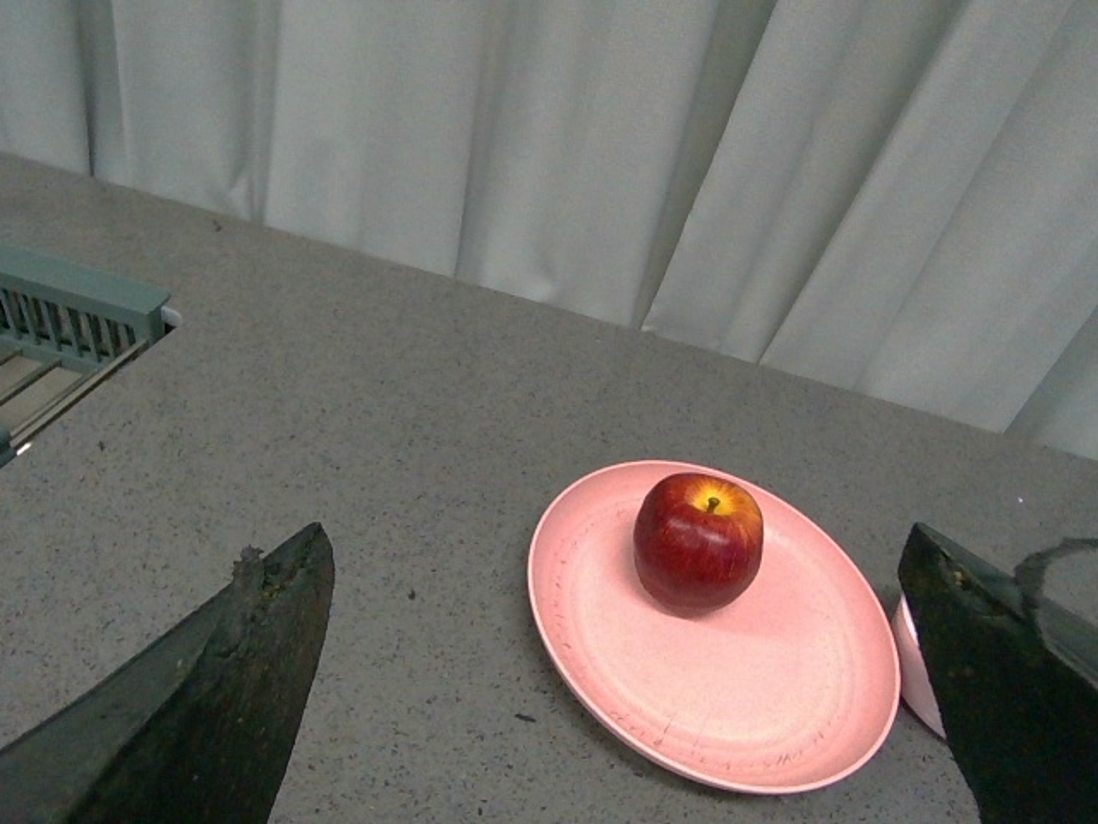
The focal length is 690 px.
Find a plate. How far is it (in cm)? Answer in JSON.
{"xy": [767, 694], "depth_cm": 38.7}
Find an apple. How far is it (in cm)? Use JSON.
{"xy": [699, 522], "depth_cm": 38.2}
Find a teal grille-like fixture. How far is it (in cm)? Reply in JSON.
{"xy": [78, 321], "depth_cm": 57.6}
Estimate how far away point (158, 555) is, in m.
0.38
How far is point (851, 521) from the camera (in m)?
0.54
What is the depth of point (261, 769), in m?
0.08
